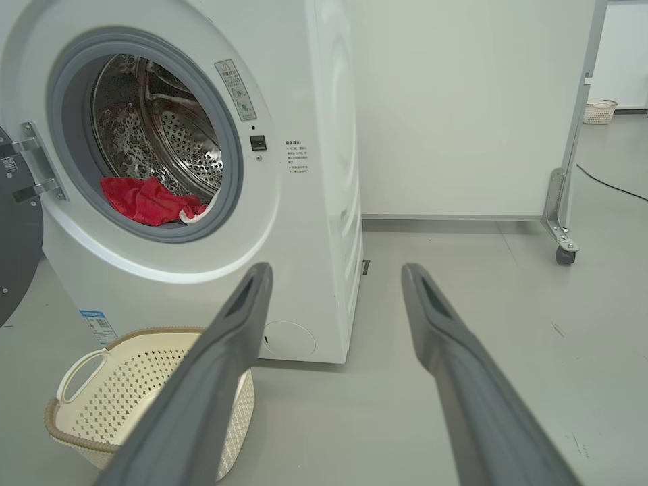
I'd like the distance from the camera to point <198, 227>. 0.584 m
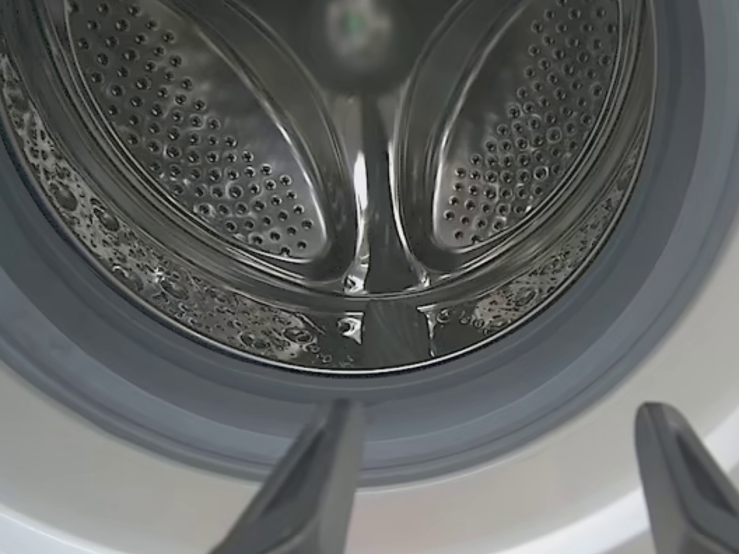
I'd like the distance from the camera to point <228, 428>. 0.337 m
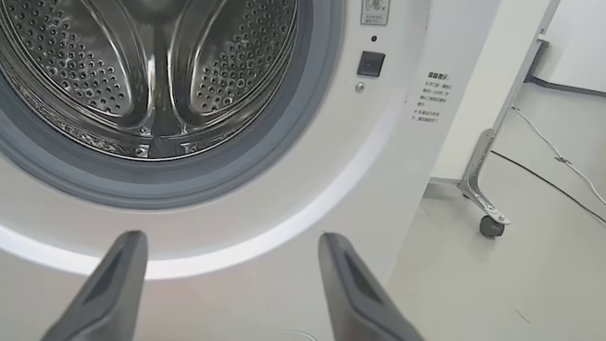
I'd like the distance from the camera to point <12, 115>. 0.347 m
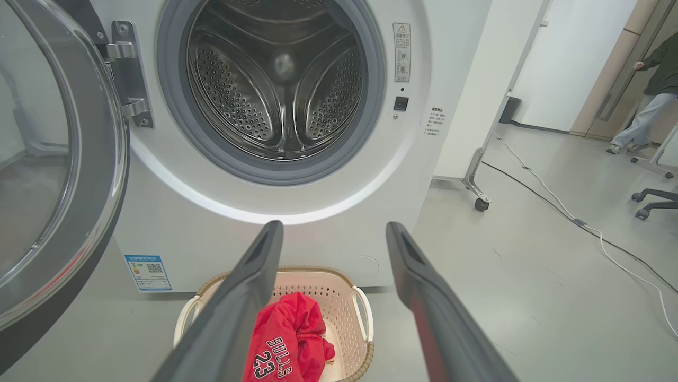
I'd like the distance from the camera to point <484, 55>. 0.967 m
